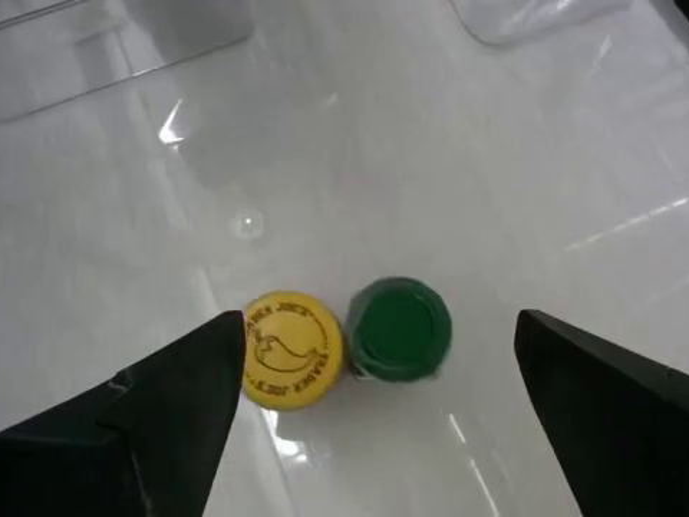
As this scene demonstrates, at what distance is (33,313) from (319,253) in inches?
7.68

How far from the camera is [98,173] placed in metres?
0.337

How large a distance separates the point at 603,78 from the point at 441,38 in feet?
0.413

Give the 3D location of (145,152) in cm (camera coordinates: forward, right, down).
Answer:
(34.0, -14.5, -7.7)

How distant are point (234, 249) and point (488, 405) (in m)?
0.195

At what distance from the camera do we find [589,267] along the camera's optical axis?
31.2 cm

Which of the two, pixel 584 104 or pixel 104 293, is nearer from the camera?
pixel 104 293

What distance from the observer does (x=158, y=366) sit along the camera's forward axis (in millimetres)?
77

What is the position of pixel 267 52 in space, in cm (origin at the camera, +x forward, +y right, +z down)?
(36.0, -5.9, -15.9)

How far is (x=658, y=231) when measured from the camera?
12.51 inches

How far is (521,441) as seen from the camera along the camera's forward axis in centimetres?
28.6

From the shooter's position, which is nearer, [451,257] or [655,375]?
[655,375]

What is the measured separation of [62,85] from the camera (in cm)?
35.6

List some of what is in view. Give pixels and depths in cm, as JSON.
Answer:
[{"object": "yellow-lidded jar", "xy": [290, 349], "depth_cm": 19.4}, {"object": "green-lidded jar", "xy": [399, 331], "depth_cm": 19.6}]

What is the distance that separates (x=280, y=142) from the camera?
1.115ft

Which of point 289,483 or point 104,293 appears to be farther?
point 104,293

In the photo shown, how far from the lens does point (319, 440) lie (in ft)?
0.944

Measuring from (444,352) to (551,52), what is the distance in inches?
11.05
